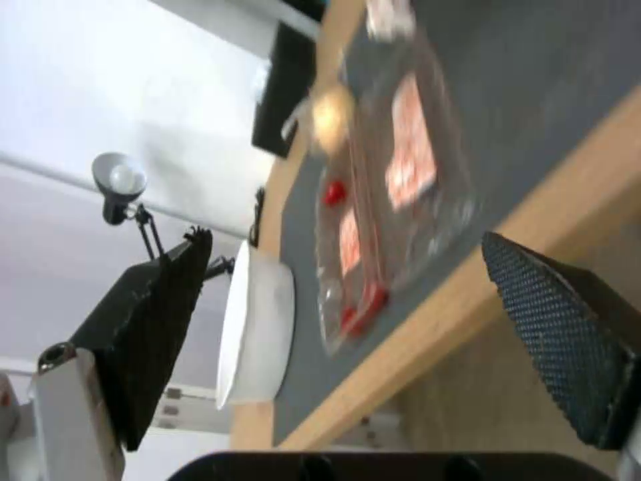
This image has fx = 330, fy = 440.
> Could you tell me how far apart pixel (347, 59) and the tray at (393, 194) really are?
A) 20 centimetres
B) 9 centimetres
C) 14 centimetres
D) 30 centimetres
D) 30 centimetres
> Could you check which is nearer to the camera, pixel (400, 284) or pixel (482, 147)?
A) pixel (482, 147)
B) pixel (400, 284)
A) pixel (482, 147)
> Estimate how far from the lens pixel (517, 265) is.
A) 18 centimetres
B) 56 centimetres
C) 10 centimetres
D) 31 centimetres
C) 10 centimetres
> How far does the tray at (393, 194) lie from the point of view of this shot?
A) 17 centimetres
B) 65 centimetres
C) 34 centimetres
C) 34 centimetres
> Using depth, how far is pixel (482, 147) from pixel (540, 109)?
A) 2 centimetres
B) 4 centimetres
B) 4 centimetres
